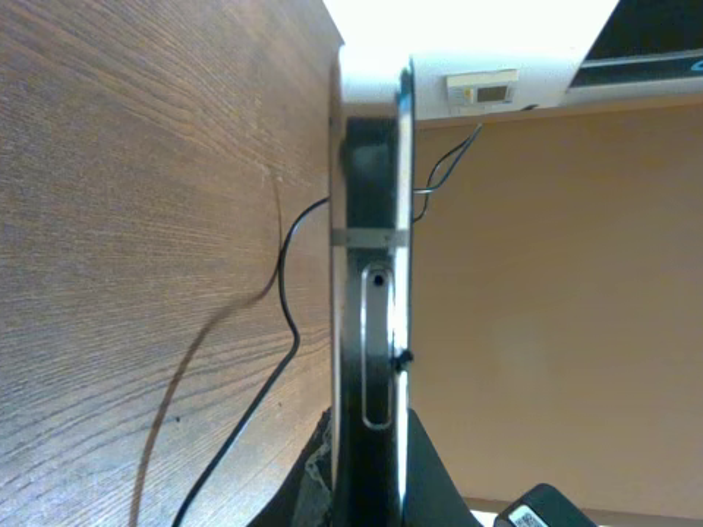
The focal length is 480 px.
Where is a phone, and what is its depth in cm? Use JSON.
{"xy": [371, 90], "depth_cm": 6.5}
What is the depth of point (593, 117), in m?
0.949
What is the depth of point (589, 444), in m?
0.935
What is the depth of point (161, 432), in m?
0.250
